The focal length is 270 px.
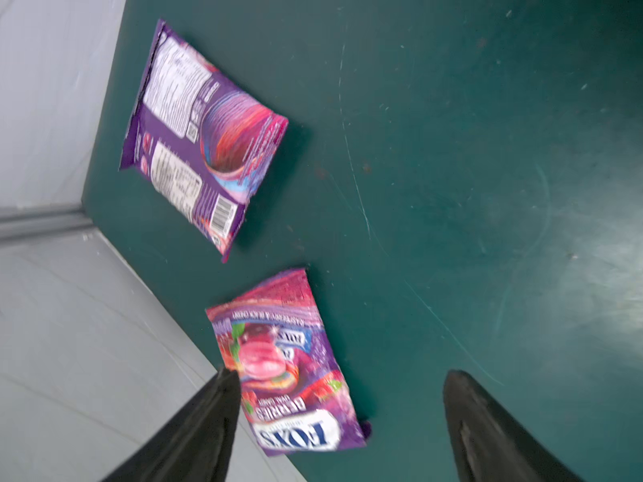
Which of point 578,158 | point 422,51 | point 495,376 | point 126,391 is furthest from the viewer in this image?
point 126,391

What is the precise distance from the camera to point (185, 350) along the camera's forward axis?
1.149ft

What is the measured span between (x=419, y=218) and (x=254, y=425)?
242 mm

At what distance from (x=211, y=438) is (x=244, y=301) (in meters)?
0.180

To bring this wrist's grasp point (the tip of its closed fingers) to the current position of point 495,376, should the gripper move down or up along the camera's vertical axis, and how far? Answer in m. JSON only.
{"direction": "down", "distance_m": 0.042}

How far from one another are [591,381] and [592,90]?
0.530 ft

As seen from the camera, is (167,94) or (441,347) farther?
(167,94)

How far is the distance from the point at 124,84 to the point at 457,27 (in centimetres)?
32.7

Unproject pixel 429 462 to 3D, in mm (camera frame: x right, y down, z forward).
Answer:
(91, 172, 223)

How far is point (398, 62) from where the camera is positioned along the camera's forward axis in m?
0.170

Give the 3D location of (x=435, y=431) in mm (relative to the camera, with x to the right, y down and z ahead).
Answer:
(92, 144, 215)

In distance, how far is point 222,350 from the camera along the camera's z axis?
0.279m

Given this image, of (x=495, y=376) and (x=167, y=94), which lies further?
(x=167, y=94)

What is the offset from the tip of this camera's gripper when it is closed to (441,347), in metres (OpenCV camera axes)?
(0.083, 0.027, 0.102)

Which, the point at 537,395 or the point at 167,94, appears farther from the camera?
the point at 167,94

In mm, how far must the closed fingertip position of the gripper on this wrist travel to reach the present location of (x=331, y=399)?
152

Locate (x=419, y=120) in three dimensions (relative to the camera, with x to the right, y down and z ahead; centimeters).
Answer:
(6.5, -7.5, 17.2)

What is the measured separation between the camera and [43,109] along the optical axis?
30.1 centimetres

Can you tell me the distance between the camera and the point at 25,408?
0.859ft

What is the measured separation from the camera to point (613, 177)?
133mm

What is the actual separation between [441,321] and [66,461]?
33.3 cm

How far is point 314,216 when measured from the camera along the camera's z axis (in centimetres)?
22.5

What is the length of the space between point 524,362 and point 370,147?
0.570 feet

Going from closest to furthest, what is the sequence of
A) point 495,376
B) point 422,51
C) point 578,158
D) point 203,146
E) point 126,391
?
point 578,158, point 422,51, point 495,376, point 203,146, point 126,391

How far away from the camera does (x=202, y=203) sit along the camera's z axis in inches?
9.84

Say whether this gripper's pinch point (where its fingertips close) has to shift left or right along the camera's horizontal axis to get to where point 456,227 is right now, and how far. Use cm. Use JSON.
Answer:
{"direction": "right", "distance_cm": 8.4}

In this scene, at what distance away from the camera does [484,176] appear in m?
0.162
